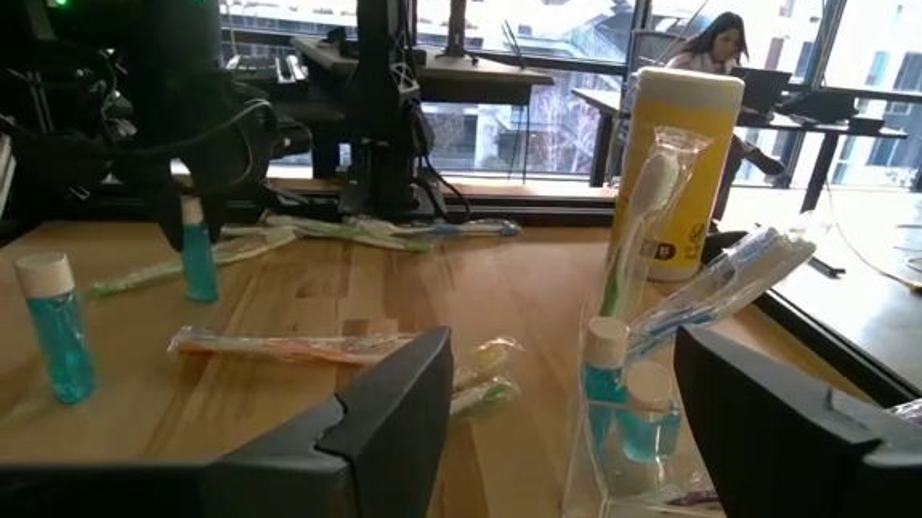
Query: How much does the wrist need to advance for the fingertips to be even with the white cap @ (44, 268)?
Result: About 0.17 metres.
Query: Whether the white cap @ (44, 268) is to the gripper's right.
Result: Nope
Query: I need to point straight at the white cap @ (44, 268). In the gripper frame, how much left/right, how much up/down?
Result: Left by 0.28 metres and down by 0.05 metres.
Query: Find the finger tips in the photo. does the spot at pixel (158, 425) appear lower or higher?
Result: Lower.
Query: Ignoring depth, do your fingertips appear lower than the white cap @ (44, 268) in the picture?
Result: Yep.
